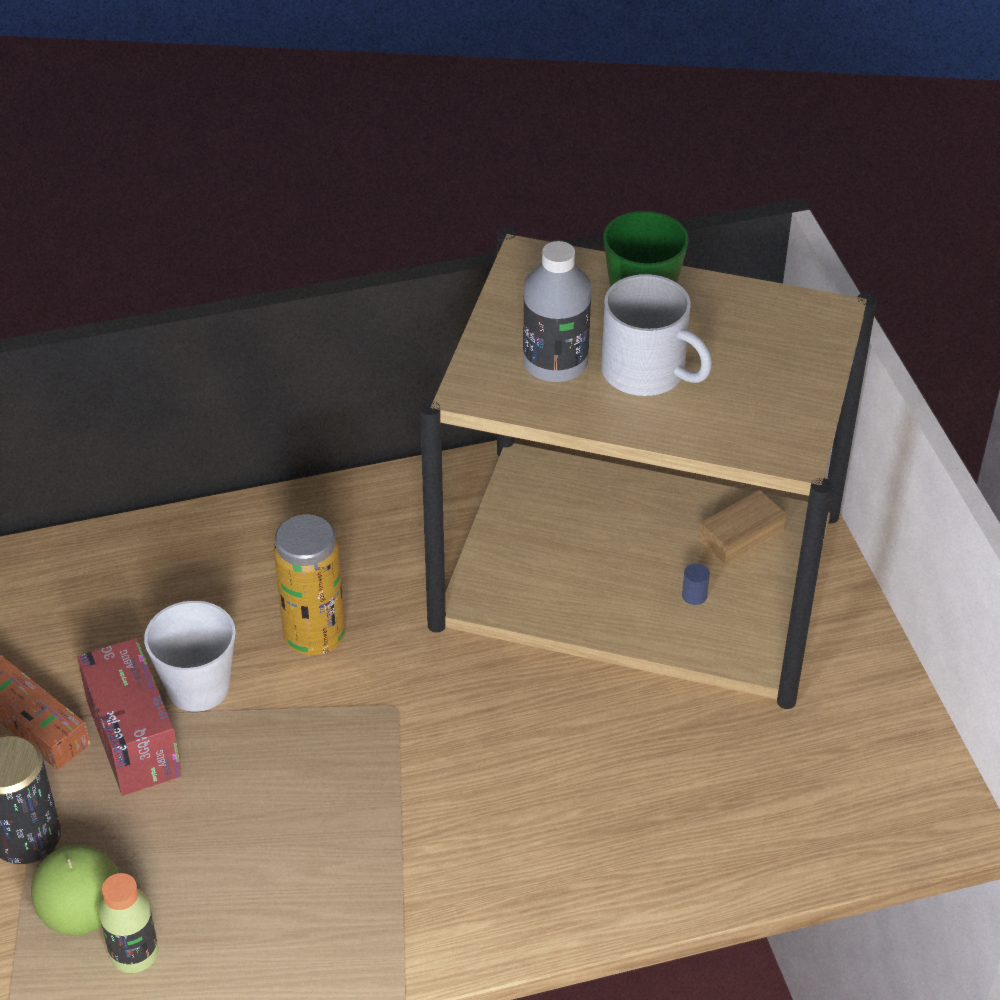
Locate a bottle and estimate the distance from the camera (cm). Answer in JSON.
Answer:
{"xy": [127, 924], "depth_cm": 185.4}

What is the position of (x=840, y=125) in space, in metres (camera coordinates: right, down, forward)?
(0.692, -0.761, 4.252)

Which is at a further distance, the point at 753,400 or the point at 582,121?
the point at 582,121

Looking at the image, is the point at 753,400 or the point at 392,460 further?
the point at 392,460

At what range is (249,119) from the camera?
13.978ft

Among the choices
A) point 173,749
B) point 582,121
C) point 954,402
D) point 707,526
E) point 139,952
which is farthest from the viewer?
point 582,121

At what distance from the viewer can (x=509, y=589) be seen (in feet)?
7.253

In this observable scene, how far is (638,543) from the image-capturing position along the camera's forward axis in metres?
2.257

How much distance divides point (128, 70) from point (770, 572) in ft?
8.497

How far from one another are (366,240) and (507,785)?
6.904 ft

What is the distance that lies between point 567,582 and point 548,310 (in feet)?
1.277

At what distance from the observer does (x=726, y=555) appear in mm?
2226

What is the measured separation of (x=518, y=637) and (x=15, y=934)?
0.585 metres

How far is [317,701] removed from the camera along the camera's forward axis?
212.7 centimetres

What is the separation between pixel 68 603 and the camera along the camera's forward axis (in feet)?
7.275

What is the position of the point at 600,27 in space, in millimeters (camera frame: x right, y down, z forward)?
(208, -980, 4341)

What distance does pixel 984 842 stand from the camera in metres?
2.011

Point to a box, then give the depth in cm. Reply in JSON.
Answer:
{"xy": [130, 716], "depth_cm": 201.4}

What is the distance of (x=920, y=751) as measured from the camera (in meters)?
2.086
